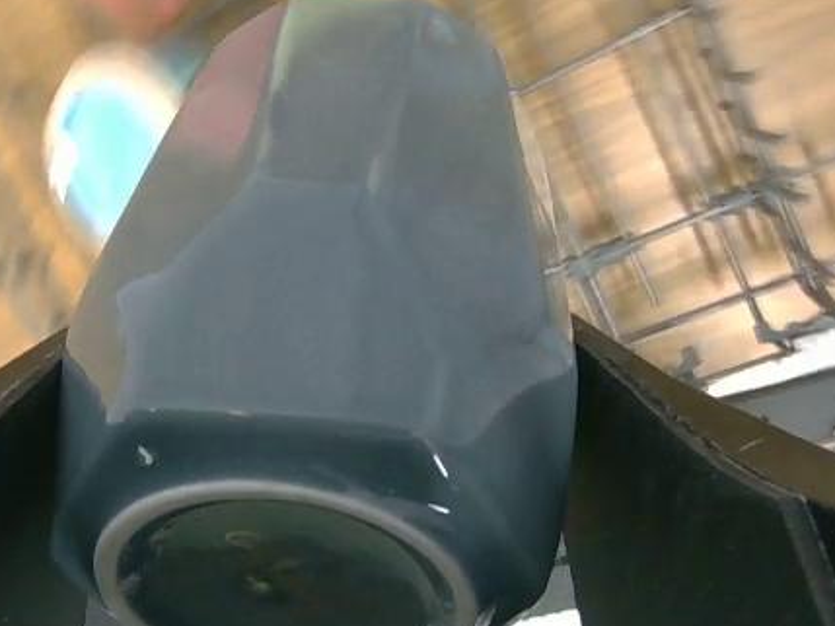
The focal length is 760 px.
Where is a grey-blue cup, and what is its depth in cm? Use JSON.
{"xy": [320, 290], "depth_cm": 10.4}
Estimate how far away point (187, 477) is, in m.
0.095
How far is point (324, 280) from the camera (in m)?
0.105
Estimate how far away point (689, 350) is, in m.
0.384
